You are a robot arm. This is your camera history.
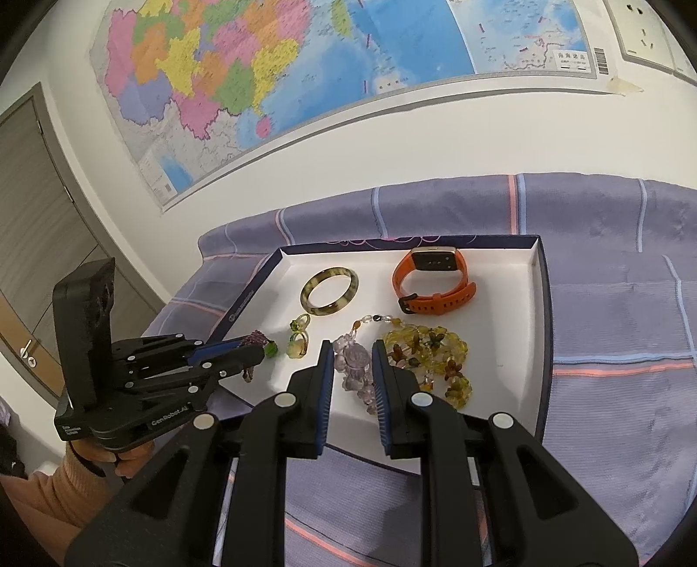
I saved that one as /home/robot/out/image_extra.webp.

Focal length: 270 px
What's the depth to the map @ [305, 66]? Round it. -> About 23 centimeters.
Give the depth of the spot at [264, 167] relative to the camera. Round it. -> About 38 centimeters.
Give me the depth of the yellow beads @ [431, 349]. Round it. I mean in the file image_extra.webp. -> About 18 centimeters.
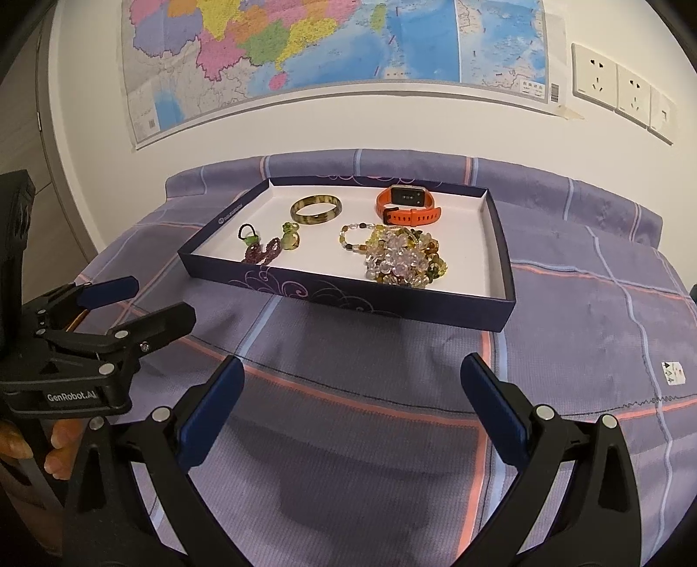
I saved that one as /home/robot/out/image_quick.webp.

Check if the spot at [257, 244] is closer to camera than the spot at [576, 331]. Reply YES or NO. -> NO.
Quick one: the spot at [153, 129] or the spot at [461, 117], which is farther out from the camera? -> The spot at [153, 129].
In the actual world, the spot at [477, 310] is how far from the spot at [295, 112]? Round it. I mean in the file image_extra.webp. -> About 31 centimeters.
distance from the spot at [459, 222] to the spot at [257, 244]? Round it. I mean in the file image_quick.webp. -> About 22 centimeters.
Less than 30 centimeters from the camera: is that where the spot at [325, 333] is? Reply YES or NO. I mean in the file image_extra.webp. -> YES.
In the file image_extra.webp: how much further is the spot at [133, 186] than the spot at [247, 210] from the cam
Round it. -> About 13 centimeters.
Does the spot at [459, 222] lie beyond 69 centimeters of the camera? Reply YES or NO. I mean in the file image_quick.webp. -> NO.
